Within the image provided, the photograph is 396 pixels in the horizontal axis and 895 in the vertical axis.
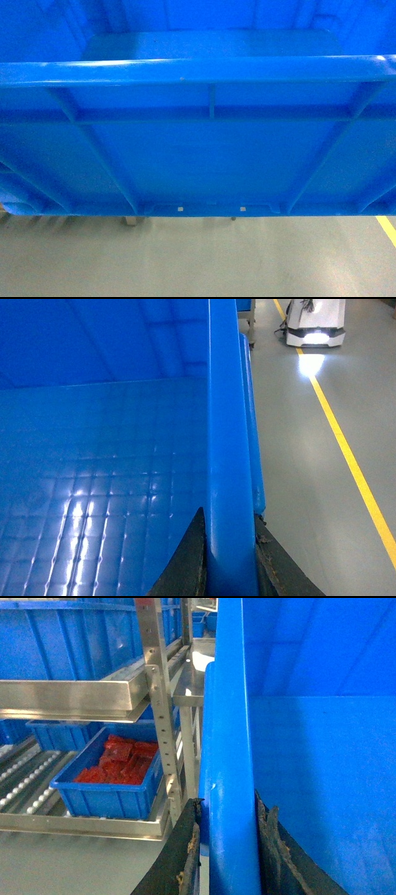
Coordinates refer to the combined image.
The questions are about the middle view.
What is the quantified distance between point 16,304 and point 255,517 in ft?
0.909

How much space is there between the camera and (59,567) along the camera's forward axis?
0.225 meters

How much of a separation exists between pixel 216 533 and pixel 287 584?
23 mm

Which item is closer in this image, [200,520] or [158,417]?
[200,520]

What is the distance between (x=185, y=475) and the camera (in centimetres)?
26.6

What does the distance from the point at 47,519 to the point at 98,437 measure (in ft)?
0.330

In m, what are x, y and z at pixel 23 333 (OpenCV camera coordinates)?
(-0.175, -0.113, 0.261)

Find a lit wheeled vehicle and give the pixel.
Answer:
[313,322]

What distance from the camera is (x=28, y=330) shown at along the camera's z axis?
256 millimetres

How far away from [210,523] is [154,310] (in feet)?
0.706

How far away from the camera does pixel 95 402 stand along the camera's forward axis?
0.320m

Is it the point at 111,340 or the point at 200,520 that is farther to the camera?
the point at 111,340

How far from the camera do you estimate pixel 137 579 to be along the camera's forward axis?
22.9 cm

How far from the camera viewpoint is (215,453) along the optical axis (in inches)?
3.77

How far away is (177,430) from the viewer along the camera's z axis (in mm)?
291

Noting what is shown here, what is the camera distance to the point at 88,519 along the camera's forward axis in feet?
0.817

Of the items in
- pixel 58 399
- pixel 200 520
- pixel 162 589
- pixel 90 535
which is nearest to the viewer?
pixel 162 589

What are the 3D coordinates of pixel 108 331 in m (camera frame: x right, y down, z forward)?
(-0.087, -0.114, 0.254)
